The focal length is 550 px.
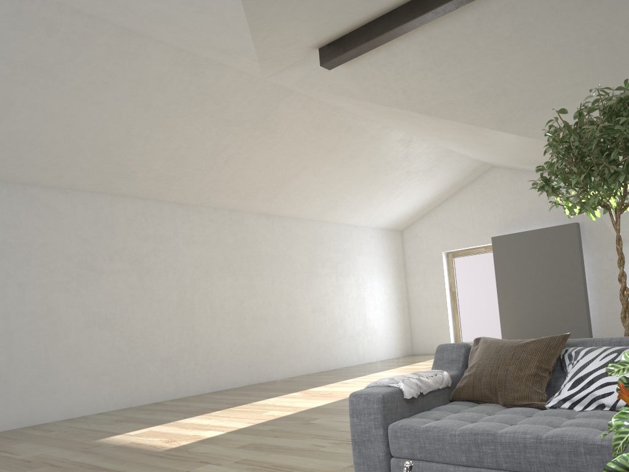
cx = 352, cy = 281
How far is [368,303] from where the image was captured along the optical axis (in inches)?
436

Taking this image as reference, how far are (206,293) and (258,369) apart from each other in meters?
1.53

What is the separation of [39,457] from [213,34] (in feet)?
12.1

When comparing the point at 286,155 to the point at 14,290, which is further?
the point at 286,155

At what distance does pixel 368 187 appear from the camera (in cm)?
967

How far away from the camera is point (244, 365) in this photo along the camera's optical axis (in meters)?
8.49

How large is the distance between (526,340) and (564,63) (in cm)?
378

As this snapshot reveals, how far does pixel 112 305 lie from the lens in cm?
698

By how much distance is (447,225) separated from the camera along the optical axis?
11538mm

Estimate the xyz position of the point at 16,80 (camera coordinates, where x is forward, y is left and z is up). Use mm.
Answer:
(5034, 3097, 1856)

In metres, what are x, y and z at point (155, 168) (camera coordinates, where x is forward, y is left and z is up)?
(6.98, 2.52, 1.44)

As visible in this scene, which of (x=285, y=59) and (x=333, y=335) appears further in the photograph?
(x=333, y=335)

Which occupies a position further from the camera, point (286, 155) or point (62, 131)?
point (286, 155)

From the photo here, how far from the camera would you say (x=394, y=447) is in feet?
7.79

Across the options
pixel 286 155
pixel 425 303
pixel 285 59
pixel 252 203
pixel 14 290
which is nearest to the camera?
pixel 285 59

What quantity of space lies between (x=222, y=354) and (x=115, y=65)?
171 inches

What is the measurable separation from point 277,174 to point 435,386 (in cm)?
606

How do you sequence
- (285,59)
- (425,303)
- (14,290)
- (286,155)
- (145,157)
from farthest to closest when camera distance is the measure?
1. (425,303)
2. (286,155)
3. (145,157)
4. (14,290)
5. (285,59)

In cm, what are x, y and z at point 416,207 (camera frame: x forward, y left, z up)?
(1134, -133, 153)

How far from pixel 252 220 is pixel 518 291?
507 cm

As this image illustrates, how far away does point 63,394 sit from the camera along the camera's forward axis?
6.41 meters

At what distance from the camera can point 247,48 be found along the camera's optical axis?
477 centimetres

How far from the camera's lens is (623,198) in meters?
2.89
